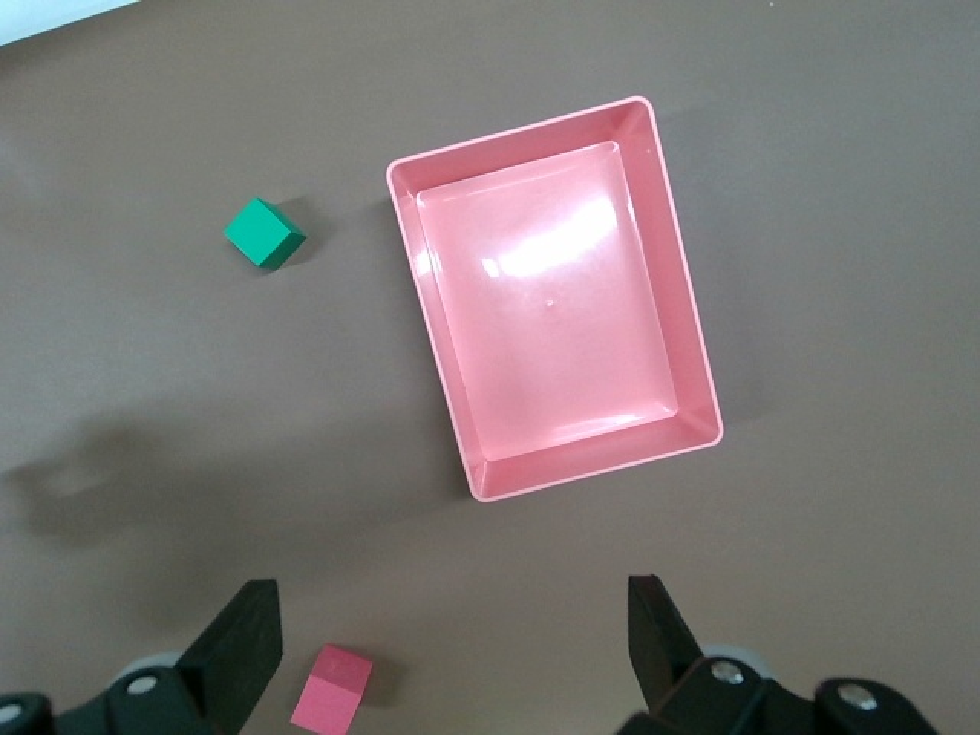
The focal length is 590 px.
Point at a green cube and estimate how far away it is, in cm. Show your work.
Pixel: (264, 233)
Edge pixels: (241, 213), (288, 256)
Apparent span = √((288 − 241)² + (256 − 213)²) = 64 px
Real span ≈ 6.0 cm
Distance from the camera = focal length × real span / apparent span = 590 × 6.0 / 64 = 55.3 cm
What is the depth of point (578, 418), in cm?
64.5
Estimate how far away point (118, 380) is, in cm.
64.7
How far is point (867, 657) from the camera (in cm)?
67.4
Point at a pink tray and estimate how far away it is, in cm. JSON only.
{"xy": [542, 236], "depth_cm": 62.3}
